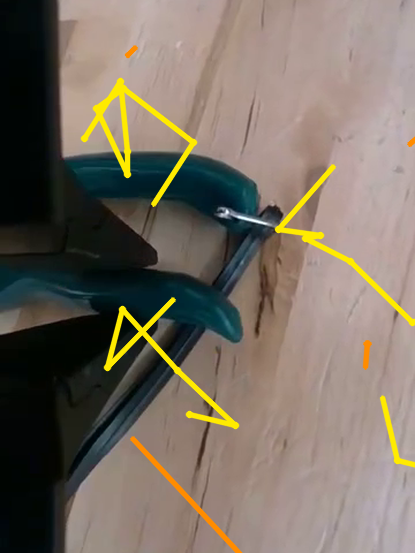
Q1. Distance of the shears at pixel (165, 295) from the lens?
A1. Around 9.2 cm

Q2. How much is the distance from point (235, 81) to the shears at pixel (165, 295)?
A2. Around 6.7 cm

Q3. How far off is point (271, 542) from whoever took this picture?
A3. Around 8.1 cm

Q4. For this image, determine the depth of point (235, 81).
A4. Around 10.8 cm

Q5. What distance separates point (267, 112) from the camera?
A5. Around 10.2 cm

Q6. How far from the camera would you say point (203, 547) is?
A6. Around 8.6 cm

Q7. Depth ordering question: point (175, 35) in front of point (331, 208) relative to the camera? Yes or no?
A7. No

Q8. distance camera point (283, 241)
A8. Around 9.3 cm

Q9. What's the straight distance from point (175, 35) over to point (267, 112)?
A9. Around 4.7 cm

